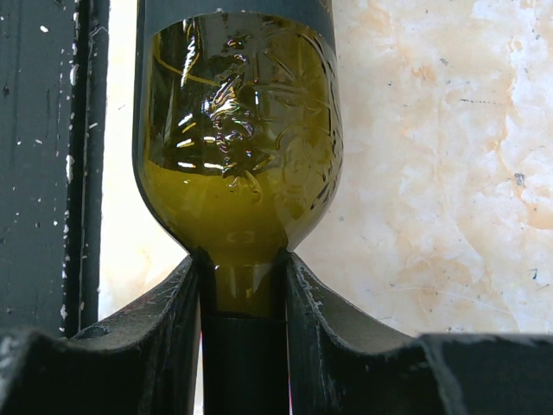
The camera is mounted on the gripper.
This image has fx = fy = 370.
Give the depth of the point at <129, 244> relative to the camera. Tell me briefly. That's 238 mm.
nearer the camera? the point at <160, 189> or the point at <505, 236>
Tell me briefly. That's the point at <160, 189>.
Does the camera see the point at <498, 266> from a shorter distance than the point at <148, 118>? No
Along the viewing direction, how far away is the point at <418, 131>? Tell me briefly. Approximately 239 mm.
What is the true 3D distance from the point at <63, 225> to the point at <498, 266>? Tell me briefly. Roughly 277 mm.
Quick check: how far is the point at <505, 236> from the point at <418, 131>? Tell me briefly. Just about 82 mm.
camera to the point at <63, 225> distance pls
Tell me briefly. 238 mm from the camera.
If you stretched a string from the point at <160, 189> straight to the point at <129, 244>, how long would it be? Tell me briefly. ~138 mm
